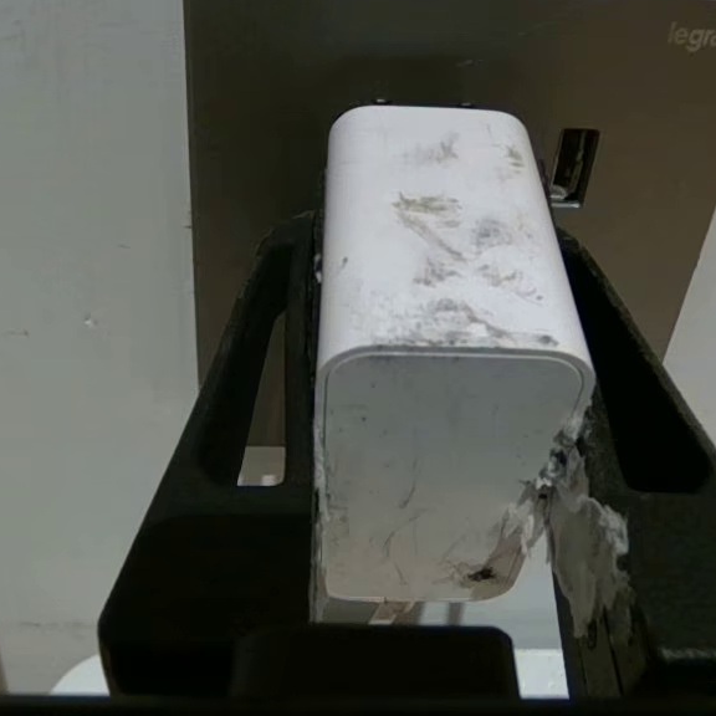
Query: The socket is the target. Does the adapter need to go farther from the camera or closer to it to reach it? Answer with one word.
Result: Farther
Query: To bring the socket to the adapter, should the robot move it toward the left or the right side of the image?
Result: Left
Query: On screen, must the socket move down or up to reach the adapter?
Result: Down
